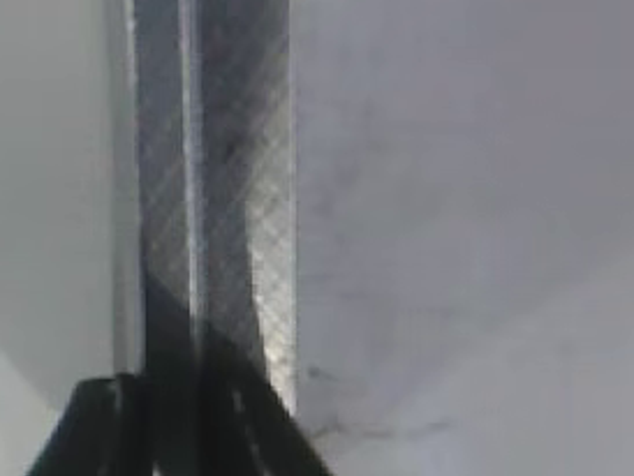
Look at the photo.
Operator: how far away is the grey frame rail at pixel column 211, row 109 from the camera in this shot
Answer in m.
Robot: Around 0.118 m.
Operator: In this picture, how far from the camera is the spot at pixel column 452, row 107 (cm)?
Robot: Around 12.6 cm.
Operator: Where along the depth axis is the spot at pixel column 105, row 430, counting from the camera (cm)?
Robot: Around 10.2 cm.
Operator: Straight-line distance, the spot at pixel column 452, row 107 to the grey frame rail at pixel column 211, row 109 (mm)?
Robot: Around 26 mm.
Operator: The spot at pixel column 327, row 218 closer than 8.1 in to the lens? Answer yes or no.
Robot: Yes.
